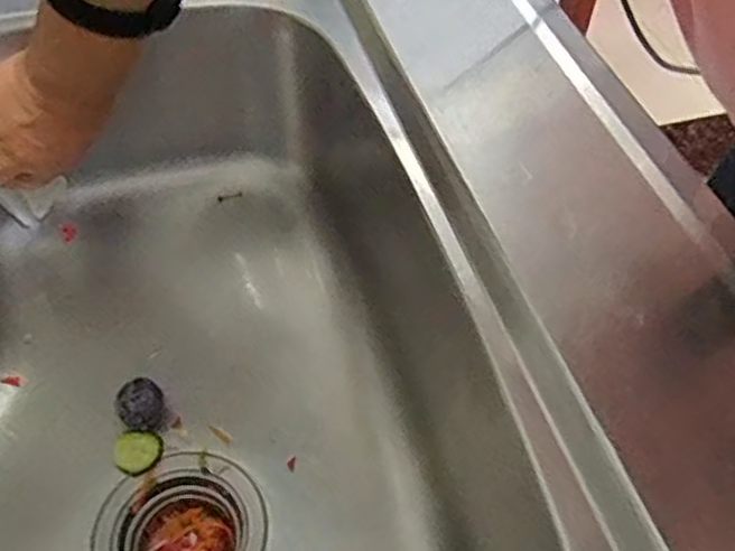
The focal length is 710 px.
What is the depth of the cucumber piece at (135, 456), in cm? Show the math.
Endpoints: (113, 451), (163, 451)
Physical size ≈ 3.6 cm
Apparent size = 163 - 113 = 50 px
Depth = focal length × physical size / apparent size = 710 × 3.6 / 50 = 51.1 cm
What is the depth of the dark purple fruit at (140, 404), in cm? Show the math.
Endpoints: (140, 377), (140, 430)
Physical size ≈ 3.8 cm
Apparent size = 430 - 377 = 53 px
Depth = focal length × physical size / apparent size = 710 × 3.8 / 53 = 50.9 cm
